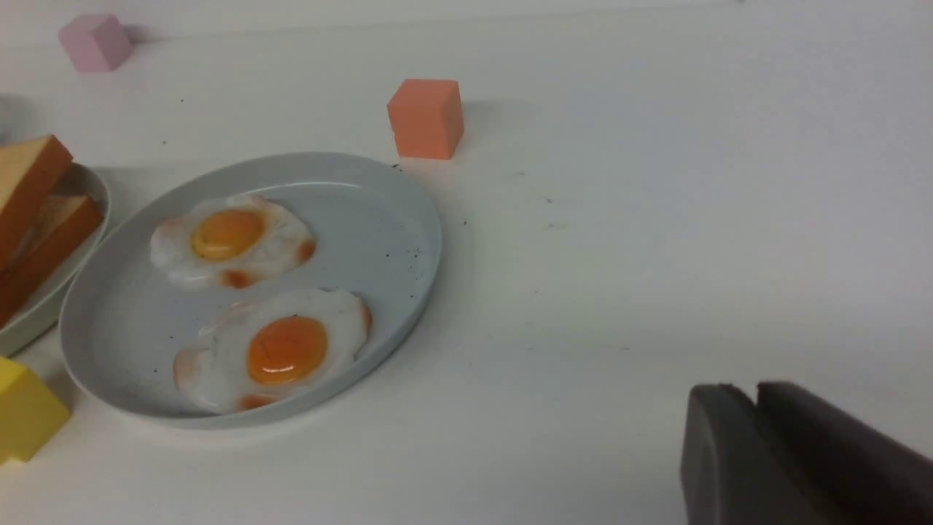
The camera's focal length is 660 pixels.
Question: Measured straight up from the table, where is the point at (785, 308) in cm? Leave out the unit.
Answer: 0.0

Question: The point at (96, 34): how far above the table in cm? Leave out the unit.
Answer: 3.1

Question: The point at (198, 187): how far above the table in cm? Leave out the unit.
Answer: 1.7

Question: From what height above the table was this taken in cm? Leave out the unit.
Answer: 23.5

